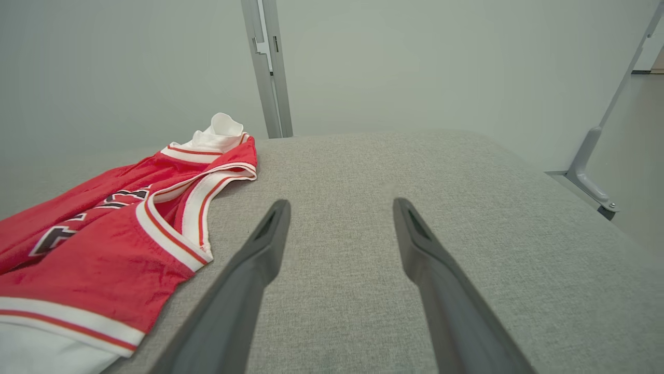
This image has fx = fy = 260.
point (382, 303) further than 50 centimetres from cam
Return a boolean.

False

